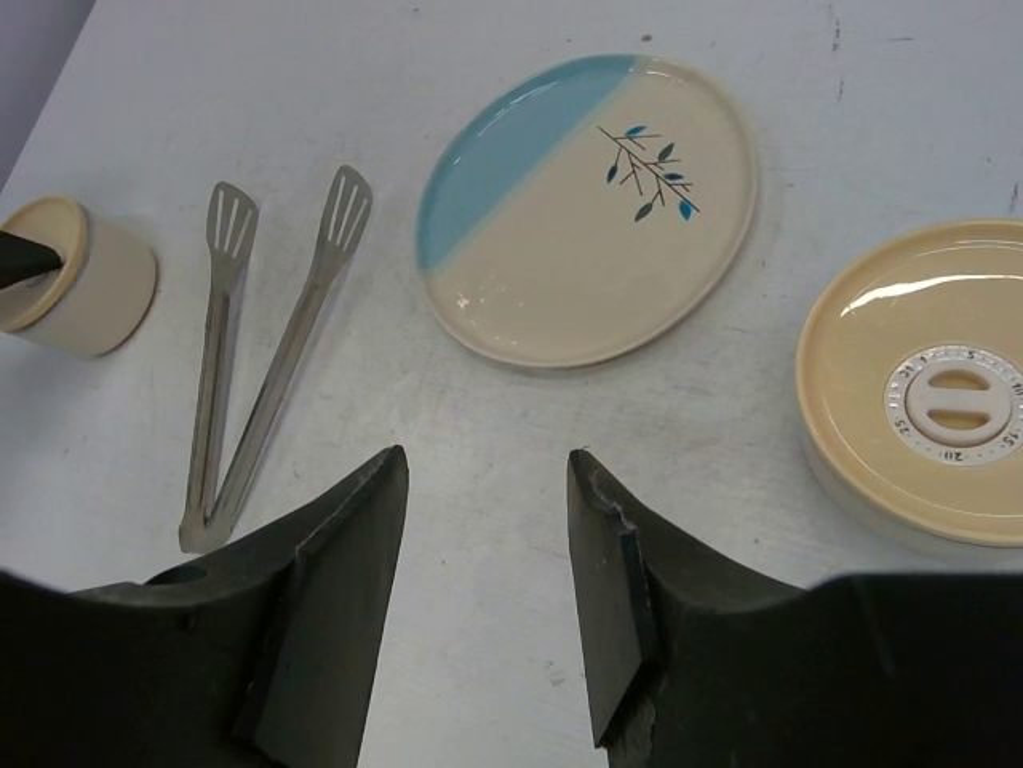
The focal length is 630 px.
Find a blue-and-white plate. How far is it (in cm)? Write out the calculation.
Pixel: (587, 208)
Edge pixels: (428, 290), (746, 131)
Size in pixels = √((746 − 428)² + (290 − 131)²) = 356 px
Physical size ≈ 20.5 cm
Distance from the camera = focal length × physical size ÷ size in pixels = 630 × 20.5 ÷ 356 = 36.3 cm
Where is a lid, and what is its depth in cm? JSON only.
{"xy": [911, 344], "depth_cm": 22.3}
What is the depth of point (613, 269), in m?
0.35
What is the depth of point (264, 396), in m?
0.43
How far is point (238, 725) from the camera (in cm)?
6.5
